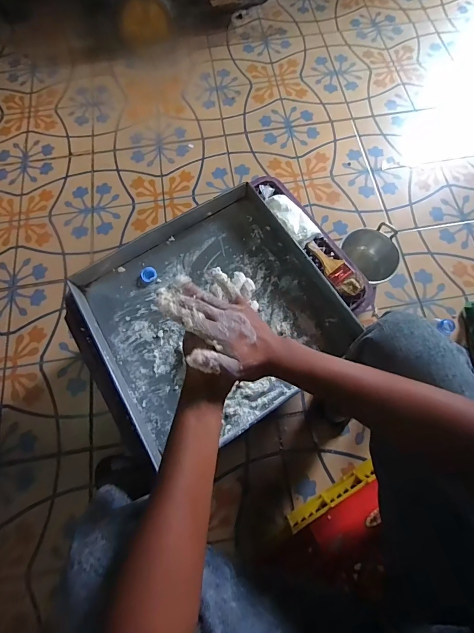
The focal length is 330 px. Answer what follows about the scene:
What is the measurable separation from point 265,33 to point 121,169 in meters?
0.94

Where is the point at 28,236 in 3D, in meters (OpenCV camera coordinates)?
(-0.701, -0.276, 1.093)

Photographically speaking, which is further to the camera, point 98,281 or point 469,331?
point 469,331

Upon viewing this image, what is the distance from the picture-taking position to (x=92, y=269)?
28.65 inches

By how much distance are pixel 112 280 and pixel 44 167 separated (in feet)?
2.45

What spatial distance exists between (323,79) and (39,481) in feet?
5.55

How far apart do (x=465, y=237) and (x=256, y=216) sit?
77.0 centimetres

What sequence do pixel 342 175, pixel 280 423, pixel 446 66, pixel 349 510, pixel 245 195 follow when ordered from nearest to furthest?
pixel 349 510, pixel 245 195, pixel 280 423, pixel 342 175, pixel 446 66

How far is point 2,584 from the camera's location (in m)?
0.87

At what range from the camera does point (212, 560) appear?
0.44 metres

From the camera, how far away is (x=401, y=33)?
4.397 feet

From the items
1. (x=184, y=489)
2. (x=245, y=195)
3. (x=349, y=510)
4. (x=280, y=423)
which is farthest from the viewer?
(x=280, y=423)

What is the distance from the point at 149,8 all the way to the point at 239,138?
0.68 meters

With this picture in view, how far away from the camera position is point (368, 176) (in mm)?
1126

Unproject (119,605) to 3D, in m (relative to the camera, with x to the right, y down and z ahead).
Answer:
(-0.103, 0.249, 0.325)

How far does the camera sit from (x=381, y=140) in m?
1.18

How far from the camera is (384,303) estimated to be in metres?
1.00

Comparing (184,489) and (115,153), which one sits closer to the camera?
(184,489)

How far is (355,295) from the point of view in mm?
716

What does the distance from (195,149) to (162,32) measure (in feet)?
2.04

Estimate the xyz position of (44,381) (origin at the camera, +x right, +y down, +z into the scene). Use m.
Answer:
(-0.544, 0.175, 0.971)

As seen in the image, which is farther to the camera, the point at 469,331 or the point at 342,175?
the point at 342,175

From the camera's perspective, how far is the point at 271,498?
0.91 m
